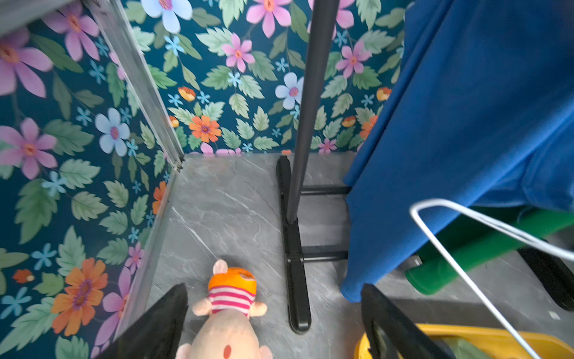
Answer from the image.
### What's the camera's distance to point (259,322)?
It's roughly 0.369 m from the lens.

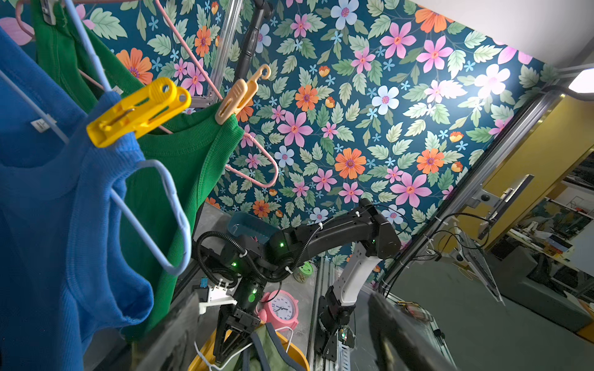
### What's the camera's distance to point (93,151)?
It's roughly 0.125 m from the lens.

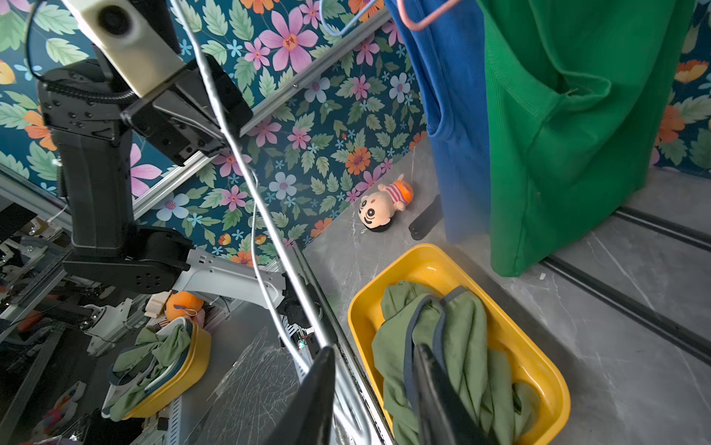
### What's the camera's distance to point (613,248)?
It's roughly 0.459 m from the lens.

